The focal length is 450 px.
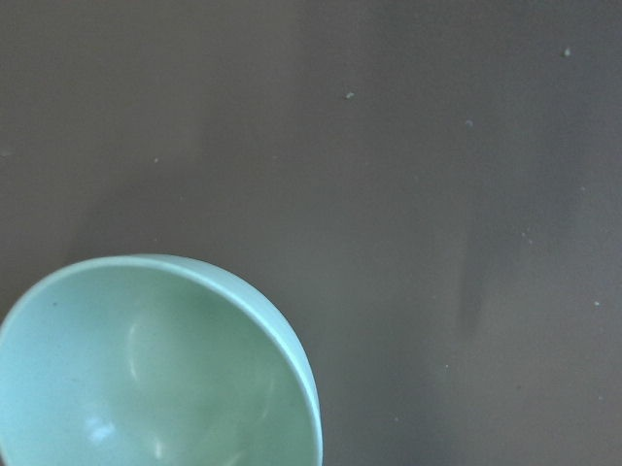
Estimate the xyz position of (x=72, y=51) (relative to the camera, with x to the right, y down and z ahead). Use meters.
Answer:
(-0.107, -0.081, 0.201)

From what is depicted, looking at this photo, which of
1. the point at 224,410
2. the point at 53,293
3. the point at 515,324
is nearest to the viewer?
the point at 53,293

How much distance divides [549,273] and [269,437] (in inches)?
5.66

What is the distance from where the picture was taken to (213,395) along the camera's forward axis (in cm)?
22.0

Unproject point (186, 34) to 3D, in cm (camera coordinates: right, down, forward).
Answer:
(-5.4, -8.4, 19.1)

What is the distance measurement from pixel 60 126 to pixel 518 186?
0.205 m

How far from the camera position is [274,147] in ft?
0.638

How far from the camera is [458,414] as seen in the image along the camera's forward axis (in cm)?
20.5

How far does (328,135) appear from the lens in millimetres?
190

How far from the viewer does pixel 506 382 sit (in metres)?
0.198

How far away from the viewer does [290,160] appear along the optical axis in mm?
195

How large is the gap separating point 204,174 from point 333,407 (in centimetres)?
12.5

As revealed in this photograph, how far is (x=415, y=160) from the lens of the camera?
18.6 centimetres

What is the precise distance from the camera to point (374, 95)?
0.184 metres

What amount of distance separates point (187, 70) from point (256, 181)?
0.183 ft

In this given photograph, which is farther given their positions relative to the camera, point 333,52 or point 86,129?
point 86,129

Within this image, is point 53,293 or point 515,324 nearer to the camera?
point 53,293

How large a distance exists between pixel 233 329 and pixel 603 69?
18.7cm

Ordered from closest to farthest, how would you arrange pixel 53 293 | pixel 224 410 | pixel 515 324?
pixel 53 293
pixel 515 324
pixel 224 410

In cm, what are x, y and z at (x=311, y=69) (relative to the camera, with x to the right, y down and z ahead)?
(0.0, -6.7, 18.6)

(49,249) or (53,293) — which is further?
(49,249)

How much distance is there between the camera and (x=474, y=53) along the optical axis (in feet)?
0.574

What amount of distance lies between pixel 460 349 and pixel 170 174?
0.152 m
